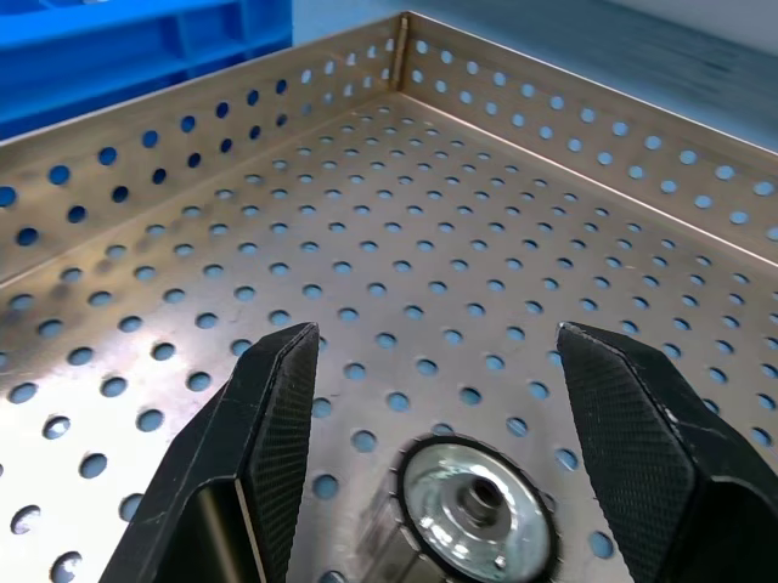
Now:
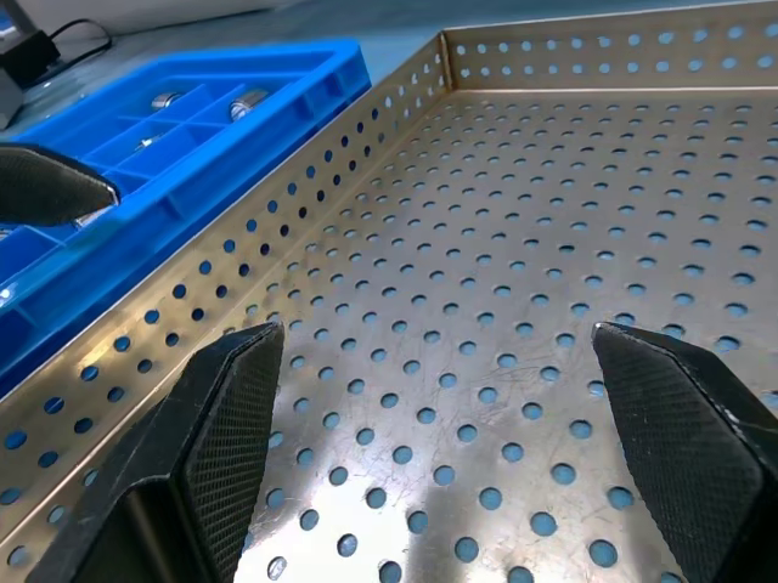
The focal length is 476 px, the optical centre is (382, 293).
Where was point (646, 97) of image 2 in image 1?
[608, 200]
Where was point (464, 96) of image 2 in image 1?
[408, 105]
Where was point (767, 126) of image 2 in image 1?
[728, 299]
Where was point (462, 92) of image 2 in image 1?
[406, 99]
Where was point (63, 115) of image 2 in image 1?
out of view
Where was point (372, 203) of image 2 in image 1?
[236, 211]
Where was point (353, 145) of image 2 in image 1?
[237, 117]
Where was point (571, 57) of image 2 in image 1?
[543, 115]
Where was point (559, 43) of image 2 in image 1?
[536, 92]
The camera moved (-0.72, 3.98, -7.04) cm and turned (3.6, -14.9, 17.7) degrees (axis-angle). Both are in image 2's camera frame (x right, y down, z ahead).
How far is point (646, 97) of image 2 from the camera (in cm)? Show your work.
Same point in image 1: (608, 200)
Lens distortion: small
With the camera's turn undone = (608, 200) rotated by (-3.6, 14.9, -17.7) degrees = (734, 123)
Shift in x = 734 - 646 = 88 px
Pixels from centre = 734 - 382 = 352 px
Depth = (focal length * move right - pixels from centre * move ahead) / shift = (476 * (-0.72) - 352 * (-7.04)) / 88 = (-342.72 - (-2478.08)) / 88 = 2135.36 / 88 = 24.3 cm
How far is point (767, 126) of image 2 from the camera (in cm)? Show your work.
Same point in image 1: (728, 299)
Lens distortion: too large to triangulate
Estimated depth ~ 20.3 cm
